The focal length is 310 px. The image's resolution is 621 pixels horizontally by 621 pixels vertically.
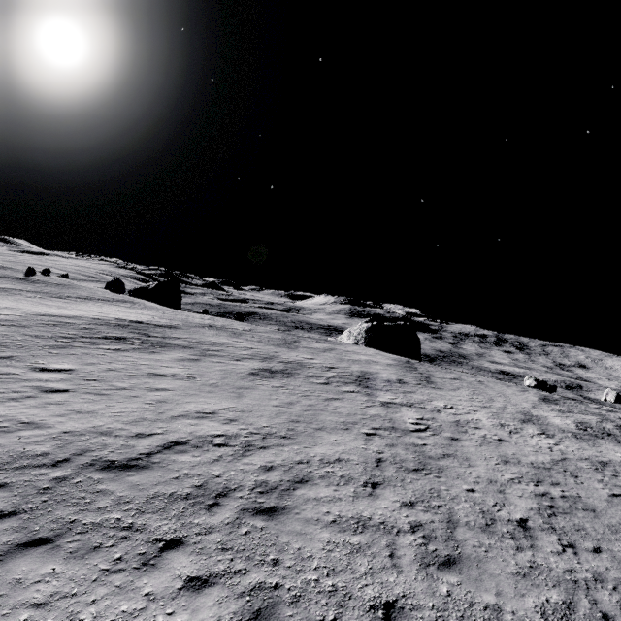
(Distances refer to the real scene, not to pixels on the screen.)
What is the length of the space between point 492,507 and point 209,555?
828 centimetres

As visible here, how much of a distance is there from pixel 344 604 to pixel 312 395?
12.9m

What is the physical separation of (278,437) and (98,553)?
6676 mm

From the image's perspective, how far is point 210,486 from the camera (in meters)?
7.90

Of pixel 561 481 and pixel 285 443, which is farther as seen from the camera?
pixel 561 481

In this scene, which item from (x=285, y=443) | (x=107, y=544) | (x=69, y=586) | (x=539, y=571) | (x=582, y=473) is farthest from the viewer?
(x=582, y=473)

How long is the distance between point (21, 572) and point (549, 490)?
1484 cm

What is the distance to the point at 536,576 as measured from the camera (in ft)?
22.4

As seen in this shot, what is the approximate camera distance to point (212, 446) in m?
9.96

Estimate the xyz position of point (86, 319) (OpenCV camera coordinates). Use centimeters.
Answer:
(-2045, 84, 2839)

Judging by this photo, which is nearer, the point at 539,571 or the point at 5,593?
the point at 5,593

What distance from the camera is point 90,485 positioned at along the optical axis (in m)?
7.14

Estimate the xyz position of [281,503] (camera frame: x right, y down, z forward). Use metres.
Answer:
(-0.72, 4.82, 7.77)

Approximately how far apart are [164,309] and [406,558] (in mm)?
49220

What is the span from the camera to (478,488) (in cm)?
1042

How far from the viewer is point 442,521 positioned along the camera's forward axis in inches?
324

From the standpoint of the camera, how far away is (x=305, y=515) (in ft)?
24.5

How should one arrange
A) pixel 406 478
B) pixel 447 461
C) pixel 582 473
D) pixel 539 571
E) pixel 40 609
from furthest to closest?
1. pixel 582 473
2. pixel 447 461
3. pixel 406 478
4. pixel 539 571
5. pixel 40 609

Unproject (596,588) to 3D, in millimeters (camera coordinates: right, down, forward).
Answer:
(6255, 6085, 6797)

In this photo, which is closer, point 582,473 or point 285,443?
point 285,443

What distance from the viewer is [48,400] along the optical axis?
11.2m

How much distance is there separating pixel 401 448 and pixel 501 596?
21.4 feet

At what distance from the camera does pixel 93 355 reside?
18.0 metres
